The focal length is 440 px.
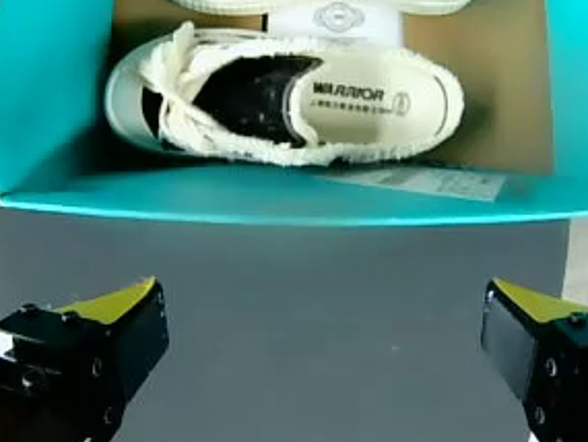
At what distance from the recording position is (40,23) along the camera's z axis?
0.753 ft

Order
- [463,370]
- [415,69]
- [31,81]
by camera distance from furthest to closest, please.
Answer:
1. [463,370]
2. [415,69]
3. [31,81]

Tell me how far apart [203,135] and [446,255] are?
0.22 m

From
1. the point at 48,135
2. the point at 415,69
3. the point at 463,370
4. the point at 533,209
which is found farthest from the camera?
the point at 463,370

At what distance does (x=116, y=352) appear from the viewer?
9.1 cm

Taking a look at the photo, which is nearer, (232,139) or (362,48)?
(232,139)

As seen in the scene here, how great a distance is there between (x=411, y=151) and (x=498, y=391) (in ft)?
0.89

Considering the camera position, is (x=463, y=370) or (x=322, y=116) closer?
(x=322, y=116)

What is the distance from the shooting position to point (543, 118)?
0.32 meters

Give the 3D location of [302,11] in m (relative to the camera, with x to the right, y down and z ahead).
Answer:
(0.005, -0.168, 0.323)

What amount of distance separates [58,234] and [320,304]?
0.25 meters

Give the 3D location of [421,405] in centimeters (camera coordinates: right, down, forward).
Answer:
(11.9, 18.6, 38.8)

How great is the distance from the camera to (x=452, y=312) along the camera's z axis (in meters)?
0.37

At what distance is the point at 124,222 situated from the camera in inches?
14.57

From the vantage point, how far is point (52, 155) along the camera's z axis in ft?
0.87

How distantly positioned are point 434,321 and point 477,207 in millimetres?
199

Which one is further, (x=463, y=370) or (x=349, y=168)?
(x=463, y=370)

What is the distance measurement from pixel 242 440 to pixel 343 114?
33.5 cm

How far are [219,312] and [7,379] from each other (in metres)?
0.32

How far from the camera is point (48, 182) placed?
0.859 feet

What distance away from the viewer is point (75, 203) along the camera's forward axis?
0.21m

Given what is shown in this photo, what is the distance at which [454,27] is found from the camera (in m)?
0.31

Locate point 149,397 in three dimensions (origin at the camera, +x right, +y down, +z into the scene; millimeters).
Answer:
(-147, 185, 405)
